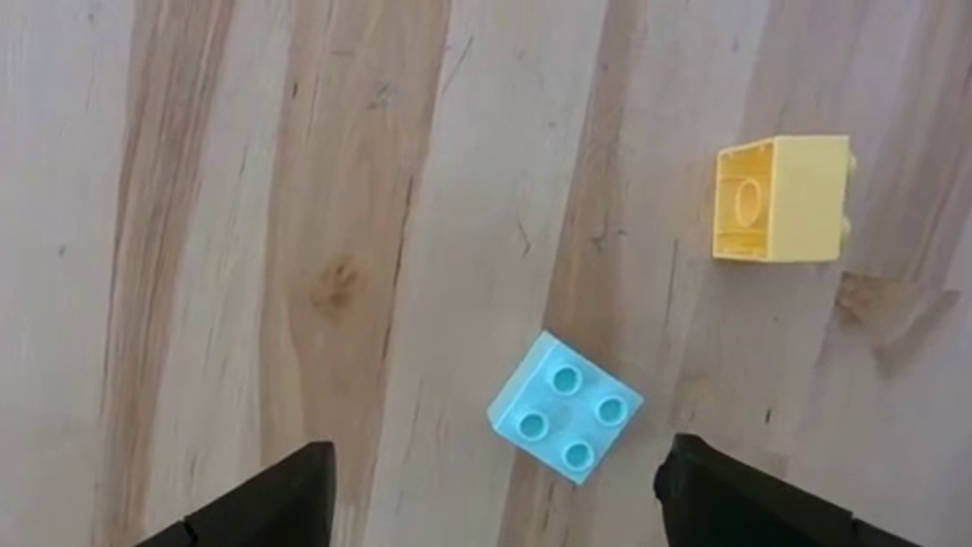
Looking from the camera, should the label 'the small light-blue block located at column 567, row 409 is on the left of the yellow block located at column 782, row 199' be rejected? no
Suppose the yellow block located at column 782, row 199 gets packed so it sits right over the small light-blue block located at column 567, row 409. In the photo, does the yellow block located at column 782, row 199 move right or left? left
